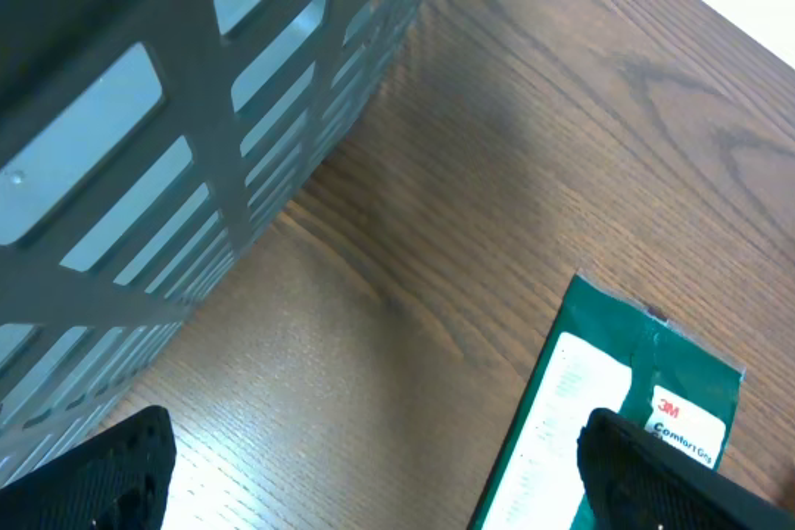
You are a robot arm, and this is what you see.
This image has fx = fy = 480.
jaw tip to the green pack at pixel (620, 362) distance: 264 millimeters
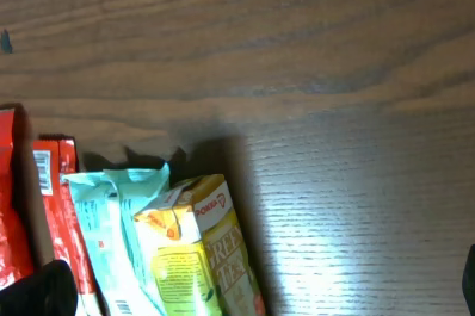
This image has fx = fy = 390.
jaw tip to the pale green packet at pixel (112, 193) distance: 184 millimeters
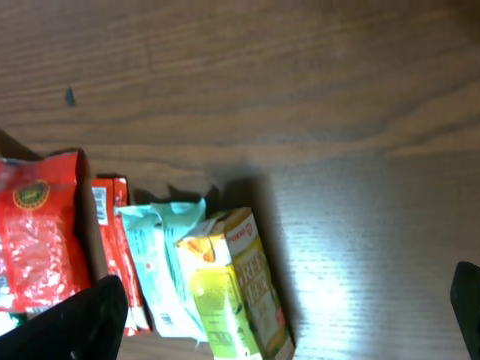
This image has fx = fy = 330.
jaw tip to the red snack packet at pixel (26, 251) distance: 289 millimeters
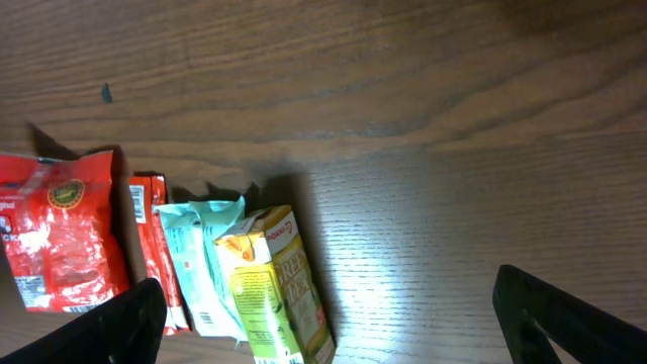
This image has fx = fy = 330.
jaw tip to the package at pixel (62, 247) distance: 287 millimeters
